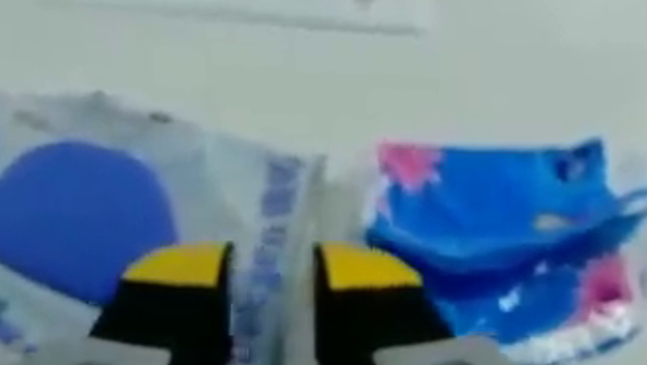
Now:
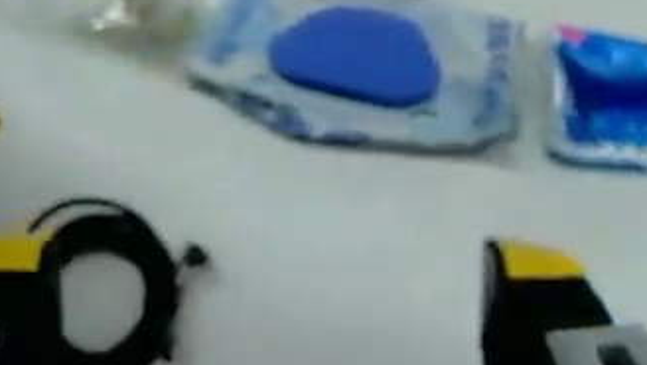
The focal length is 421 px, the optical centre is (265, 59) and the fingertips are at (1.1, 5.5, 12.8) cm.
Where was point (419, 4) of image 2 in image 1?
[166, 134]
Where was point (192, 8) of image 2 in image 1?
out of view
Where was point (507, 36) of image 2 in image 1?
[294, 189]
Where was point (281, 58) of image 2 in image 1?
out of view
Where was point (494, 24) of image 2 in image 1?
[275, 166]
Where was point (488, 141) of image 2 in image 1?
out of view
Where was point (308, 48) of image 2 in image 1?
[17, 213]
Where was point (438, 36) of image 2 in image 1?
[187, 193]
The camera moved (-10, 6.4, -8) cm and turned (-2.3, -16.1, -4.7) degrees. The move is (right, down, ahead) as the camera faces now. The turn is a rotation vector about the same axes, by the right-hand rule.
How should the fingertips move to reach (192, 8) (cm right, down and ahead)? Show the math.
Same point in image 1: out of view, so can't triangulate
Depth ~ 32.1 cm
Right of the camera = (x - centre x) * depth / focal length = (192 - 265) * 32.1 / 421 = -5.6 cm
Down from the camera = (y - centre y) * depth / focal length = (8 - 59) * 32.1 / 421 = -3.9 cm
Offset = (right, down, depth) - fingertips = (-5.6, -3.9, 32.1) - (1.1, 5.5, 12.8) = (-6.7, -9.4, 19.3) cm
Between the fingers? no
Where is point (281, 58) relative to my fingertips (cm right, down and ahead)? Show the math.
Same point in image 1: out of view, so can't triangulate
Depth ~ 27.2 cm
Right of the camera = (x - centre x) * depth / focal length = (281 - 265) * 27.2 / 421 = 1.0 cm
Down from the camera = (y - centre y) * depth / focal length = (58 - 59) * 27.2 / 421 = -0.1 cm
Offset = (right, down, depth) - fingertips = (1.0, -0.1, 27.2) - (1.1, 5.5, 12.8) = (-0.1, -5.6, 14.4) cm
Between the fingers? no
